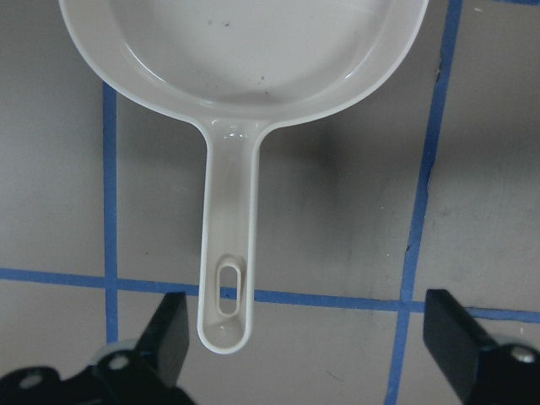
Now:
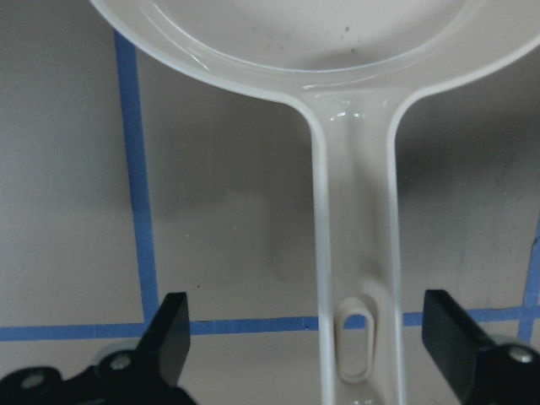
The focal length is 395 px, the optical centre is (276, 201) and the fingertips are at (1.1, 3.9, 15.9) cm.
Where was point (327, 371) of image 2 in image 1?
[200, 301]
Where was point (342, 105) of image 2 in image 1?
[231, 128]
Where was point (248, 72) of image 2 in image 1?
[184, 102]
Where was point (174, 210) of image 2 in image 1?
[133, 194]
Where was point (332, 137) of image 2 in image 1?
[223, 148]
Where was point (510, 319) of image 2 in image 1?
[389, 310]
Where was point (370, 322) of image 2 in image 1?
[238, 274]
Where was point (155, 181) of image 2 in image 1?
[122, 172]
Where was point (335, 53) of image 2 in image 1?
[253, 94]
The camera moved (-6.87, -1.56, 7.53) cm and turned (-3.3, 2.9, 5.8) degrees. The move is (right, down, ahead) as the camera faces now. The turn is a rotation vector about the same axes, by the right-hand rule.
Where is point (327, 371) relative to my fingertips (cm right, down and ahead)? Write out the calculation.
In image 1: (200, 301)
Lens distortion: small
Corrected for the turn = (200, 301) rotated by (3.3, -2.9, -5.8) degrees = (190, 286)
Parallax in x = 190 - 327 = -137 px
Pixels from centre = 190 - 276 = -86 px
Depth = (focal length * move right - pixels from centre * move ahead) / parallax = (395 * (-6.87) - (-86) * 7.53) / (-137) = (-2713.65 - (-647.58)) / (-137) = -2066.07 / (-137) = 15.1 cm
Right of the camera = (x - centre x) * depth / focal length = (327 - 276) * 15.1 / 395 = 1.9 cm
Down from the camera = (y - centre y) * depth / focal length = (371 - 201) * 15.1 / 395 = 6.5 cm
From the fingertips = (right, down, depth) - fingertips = (1.9, 6.5, 15.1) - (1.1, 3.9, 15.9) = (0.8, 2.6, -0.8) cm
Between the fingers? no
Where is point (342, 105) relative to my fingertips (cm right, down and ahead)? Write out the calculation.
In image 1: (231, 128)
Lens distortion: small
Corrected for the turn = (231, 128) rotated by (3.3, -2.9, -5.8) degrees = (201, 110)
Parallax in x = 201 - 342 = -141 px
Pixels from centre = 201 - 276 = -75 px
Depth = (focal length * move right - pixels from centre * move ahead) / parallax = (395 * (-6.87) - (-75) * 7.53) / (-141) = (-2713.65 - (-564.75)) / (-141) = -2148.9 / (-141) = 15.2 cm
Right of the camera = (x - centre x) * depth / focal length = (342 - 276) * 15.2 / 395 = 2.5 cm
Down from the camera = (y - centre y) * depth / focal length = (105 - 201) * 15.2 / 395 = -3.7 cm
From the fingertips = (right, down, depth) - fingertips = (2.5, -3.7, 15.2) - (1.1, 3.9, 15.9) = (1.4, -7.6, -0.7) cm
Between the fingers? no
